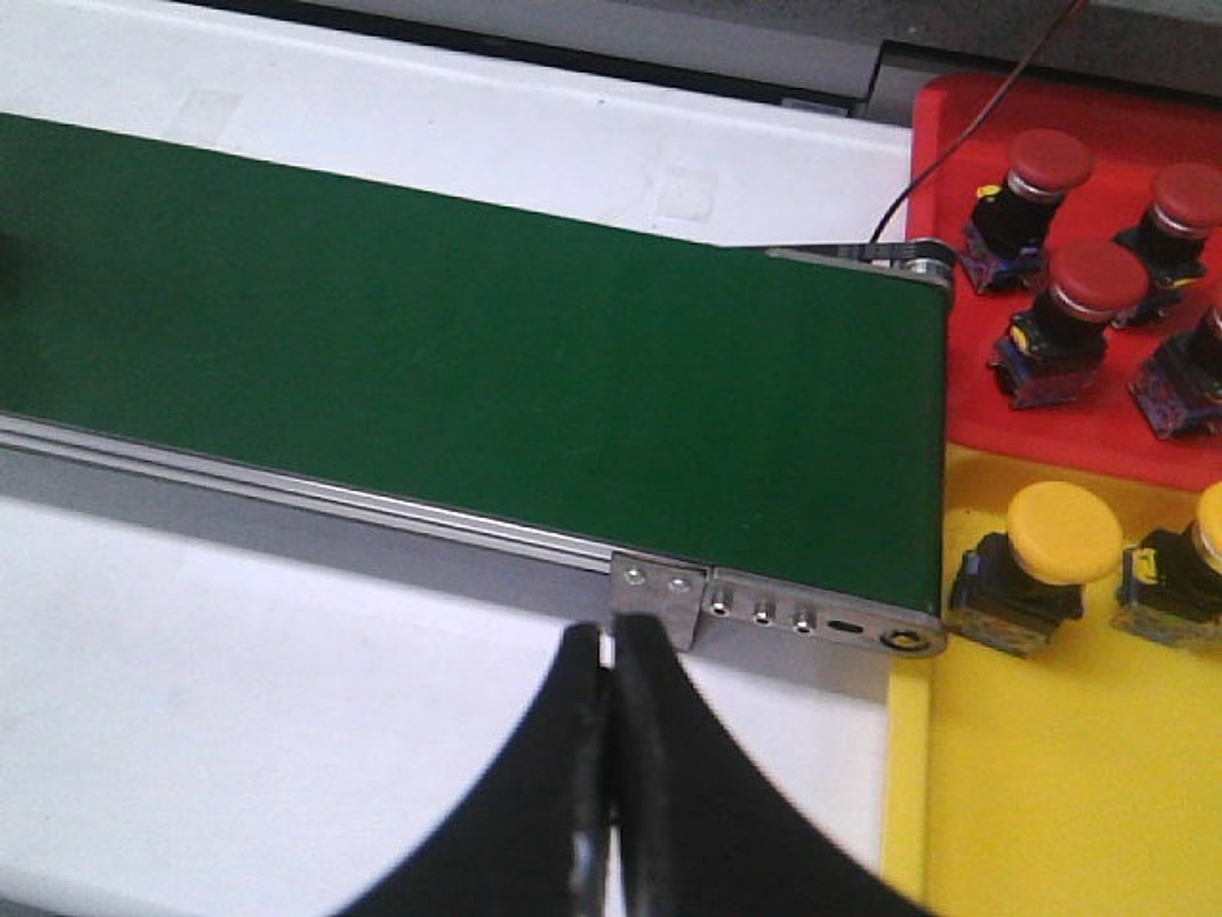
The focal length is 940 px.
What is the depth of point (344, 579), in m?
0.384
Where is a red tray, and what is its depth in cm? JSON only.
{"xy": [1100, 434], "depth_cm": 43.0}
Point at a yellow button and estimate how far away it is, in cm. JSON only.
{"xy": [1062, 530], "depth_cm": 31.7}
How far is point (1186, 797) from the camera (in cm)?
34.3
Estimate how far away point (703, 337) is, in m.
0.370
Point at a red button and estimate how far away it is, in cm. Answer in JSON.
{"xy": [1051, 161], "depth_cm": 42.1}
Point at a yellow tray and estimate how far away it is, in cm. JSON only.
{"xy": [1054, 778], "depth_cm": 34.6}
